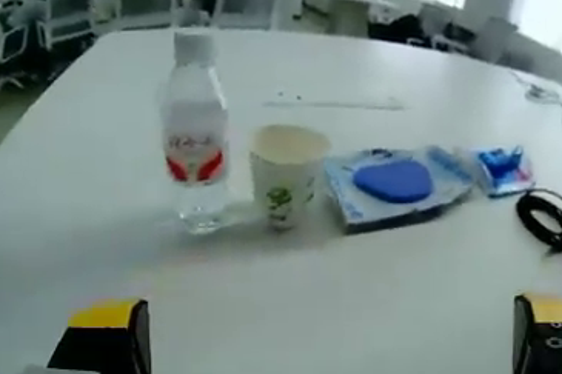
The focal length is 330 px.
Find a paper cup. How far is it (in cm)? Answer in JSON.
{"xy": [287, 153], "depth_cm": 29.0}
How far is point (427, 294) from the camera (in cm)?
26.7
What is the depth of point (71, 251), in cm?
22.6
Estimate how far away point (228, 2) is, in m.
1.946
